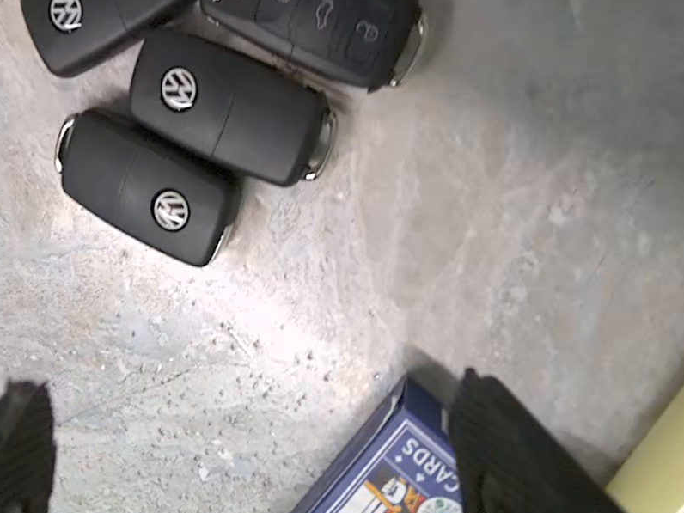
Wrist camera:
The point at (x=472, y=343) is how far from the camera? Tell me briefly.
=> Depth: 7.9 inches.
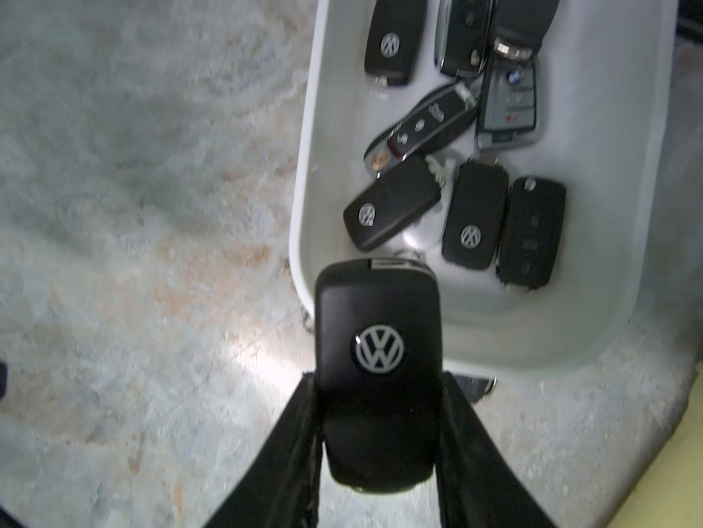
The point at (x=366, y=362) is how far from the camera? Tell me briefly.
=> Depth: 3.3 inches.
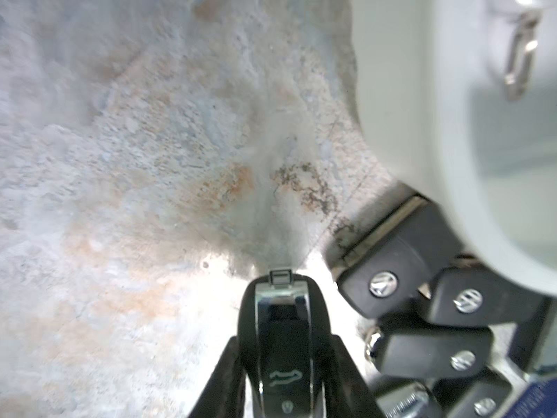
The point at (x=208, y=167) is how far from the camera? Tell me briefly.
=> Depth: 4.0 inches.
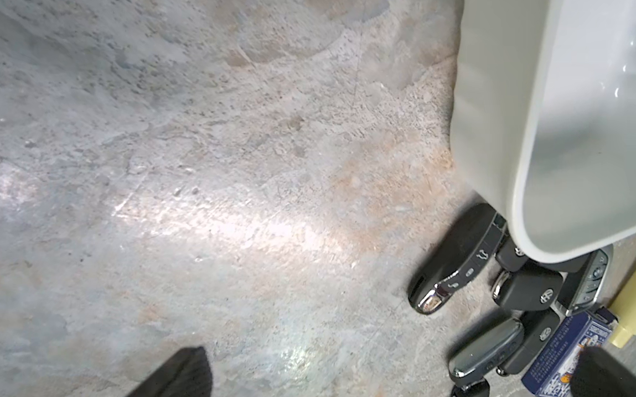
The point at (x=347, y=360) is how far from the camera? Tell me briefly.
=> Depth: 9.9 inches.
